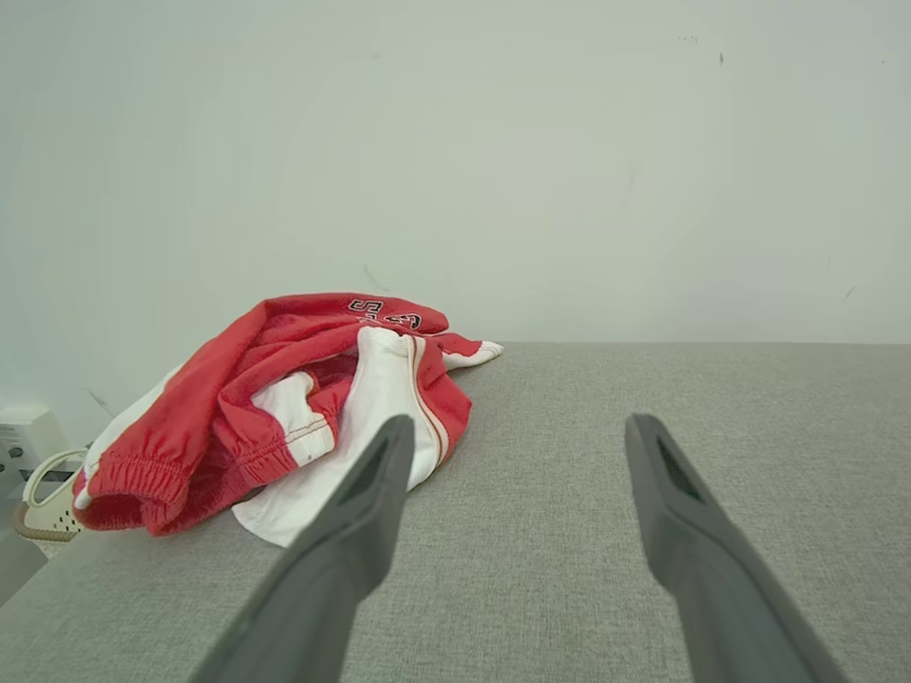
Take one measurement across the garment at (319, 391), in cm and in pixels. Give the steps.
Actual size ≈ 28.1 cm
Opposite edges: (89, 449), (501, 346)
Apparent size = √((501 - 89)² + (449 - 346)²) = 425 px
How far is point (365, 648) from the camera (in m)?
0.209
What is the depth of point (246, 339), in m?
0.292
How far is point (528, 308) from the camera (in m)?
0.637
